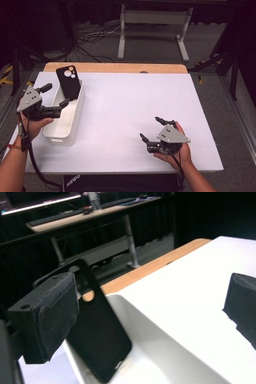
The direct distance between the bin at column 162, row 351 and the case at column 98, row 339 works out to 8.9 cm.
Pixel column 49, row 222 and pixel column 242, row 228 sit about 140.5 cm from each other.
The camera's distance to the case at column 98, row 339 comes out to 24.2 cm.
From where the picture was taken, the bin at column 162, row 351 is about 21.0 cm away.
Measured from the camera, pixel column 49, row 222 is 130.4 cm away.
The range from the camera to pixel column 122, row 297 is 25.5 cm.
